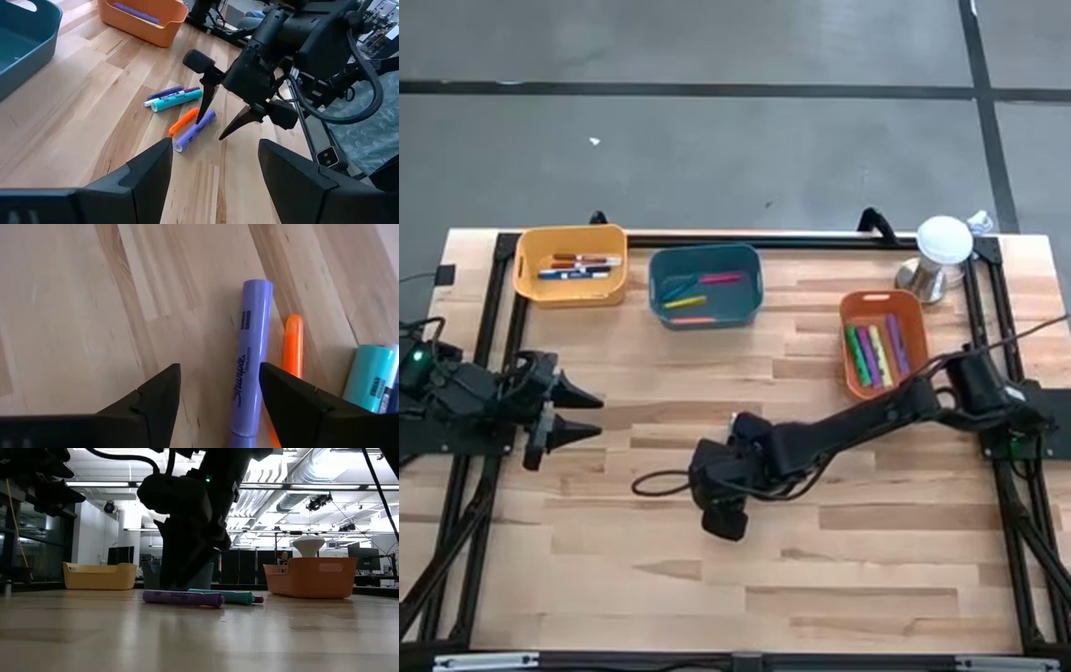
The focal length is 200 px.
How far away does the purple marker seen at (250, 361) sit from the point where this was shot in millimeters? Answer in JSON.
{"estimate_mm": 121}
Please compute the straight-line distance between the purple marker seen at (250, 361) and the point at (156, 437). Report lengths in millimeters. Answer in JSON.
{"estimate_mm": 71}
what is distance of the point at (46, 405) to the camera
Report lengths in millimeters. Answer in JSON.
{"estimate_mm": 131}
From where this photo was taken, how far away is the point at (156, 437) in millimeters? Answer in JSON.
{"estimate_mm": 68}
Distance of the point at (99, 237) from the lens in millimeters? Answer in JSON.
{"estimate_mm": 141}
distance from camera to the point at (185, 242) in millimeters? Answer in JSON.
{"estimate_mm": 142}
